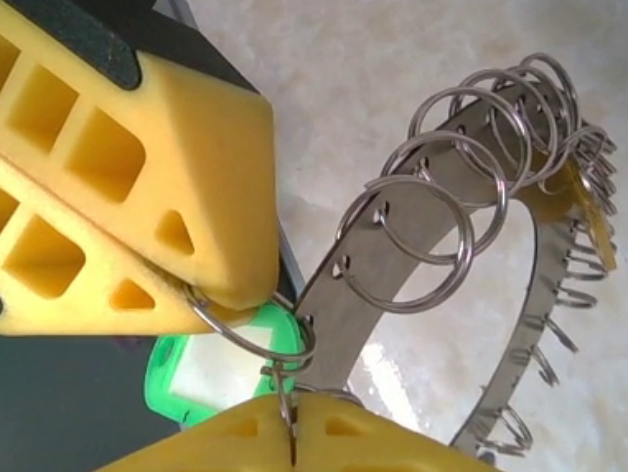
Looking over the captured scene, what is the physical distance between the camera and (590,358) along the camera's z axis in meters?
0.34

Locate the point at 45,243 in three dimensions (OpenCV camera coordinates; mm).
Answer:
(-42, 1, 100)

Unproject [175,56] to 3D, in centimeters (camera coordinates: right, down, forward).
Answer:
(-2.1, -2.7, 9.6)

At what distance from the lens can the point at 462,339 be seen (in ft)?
1.25

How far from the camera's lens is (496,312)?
37.6 cm

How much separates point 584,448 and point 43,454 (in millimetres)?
403

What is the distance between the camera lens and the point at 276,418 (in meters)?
0.08

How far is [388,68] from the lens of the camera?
46.8 centimetres

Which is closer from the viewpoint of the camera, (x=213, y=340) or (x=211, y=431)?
(x=211, y=431)

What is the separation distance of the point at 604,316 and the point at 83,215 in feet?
1.04

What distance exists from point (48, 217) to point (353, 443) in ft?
0.18

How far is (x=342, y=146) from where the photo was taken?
46.7cm

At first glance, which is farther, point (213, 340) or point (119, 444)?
point (119, 444)

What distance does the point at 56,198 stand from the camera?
9.5 centimetres

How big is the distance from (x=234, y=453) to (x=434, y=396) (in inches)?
12.65

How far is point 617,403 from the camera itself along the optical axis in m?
0.33

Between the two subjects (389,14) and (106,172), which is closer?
(106,172)

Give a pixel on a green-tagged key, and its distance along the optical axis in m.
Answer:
(198, 383), 0.115 m
